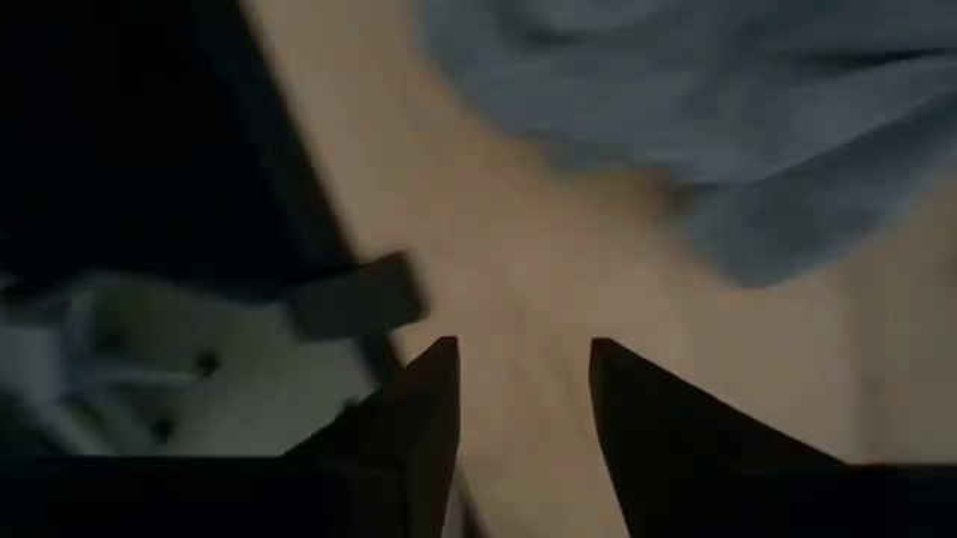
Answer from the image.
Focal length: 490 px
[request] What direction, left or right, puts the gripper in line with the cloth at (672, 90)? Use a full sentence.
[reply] Aligning the TCP with the cloth at (672, 90) requires a shift to the right.
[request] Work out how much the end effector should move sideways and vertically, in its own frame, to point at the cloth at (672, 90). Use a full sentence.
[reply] To center the cloth at (672, 90) on the tool axis, the gripper moves 0.041 m to the right and 0.056 m up.
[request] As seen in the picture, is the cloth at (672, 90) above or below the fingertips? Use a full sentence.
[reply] The cloth at (672, 90) appears above the fingertips in the picture.
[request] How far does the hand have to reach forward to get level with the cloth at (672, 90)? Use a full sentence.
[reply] Along the gripper's pointing direction, the cloth at (672, 90) lies ahead of the fingertips by 0.043 m.
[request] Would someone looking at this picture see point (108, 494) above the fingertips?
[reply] No.
